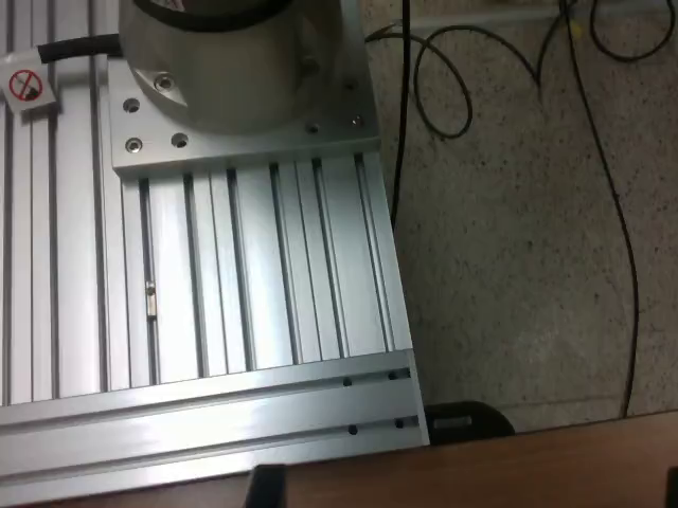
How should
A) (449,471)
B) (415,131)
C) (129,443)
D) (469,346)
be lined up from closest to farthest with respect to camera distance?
(129,443), (449,471), (469,346), (415,131)

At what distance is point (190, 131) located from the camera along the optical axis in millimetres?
432

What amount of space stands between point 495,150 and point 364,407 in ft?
3.289

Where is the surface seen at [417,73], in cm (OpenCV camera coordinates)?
(16.7, -38.2, 135.7)

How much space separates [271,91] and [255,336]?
155 mm

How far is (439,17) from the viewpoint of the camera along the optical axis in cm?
140.4

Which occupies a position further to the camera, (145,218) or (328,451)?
(145,218)

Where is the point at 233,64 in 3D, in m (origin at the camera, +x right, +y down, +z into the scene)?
(-0.060, -0.111, 0.376)

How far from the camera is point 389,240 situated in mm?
434

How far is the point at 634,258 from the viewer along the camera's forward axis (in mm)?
1253

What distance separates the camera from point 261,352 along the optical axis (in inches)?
16.24

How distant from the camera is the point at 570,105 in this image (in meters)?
1.346

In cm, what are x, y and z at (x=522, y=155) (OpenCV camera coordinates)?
(37.2, -20.4, 131.0)

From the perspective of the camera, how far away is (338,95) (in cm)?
44.7

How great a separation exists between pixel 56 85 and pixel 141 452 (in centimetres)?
26.5

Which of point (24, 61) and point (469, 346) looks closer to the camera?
point (24, 61)

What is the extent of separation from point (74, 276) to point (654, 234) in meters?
1.152

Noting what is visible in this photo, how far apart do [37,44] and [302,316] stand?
283 mm

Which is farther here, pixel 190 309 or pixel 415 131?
pixel 415 131

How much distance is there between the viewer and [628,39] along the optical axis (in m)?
1.400

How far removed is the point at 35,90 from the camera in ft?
1.460

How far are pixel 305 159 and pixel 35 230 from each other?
0.186 meters

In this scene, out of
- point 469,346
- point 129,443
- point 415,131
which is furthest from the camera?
point 415,131
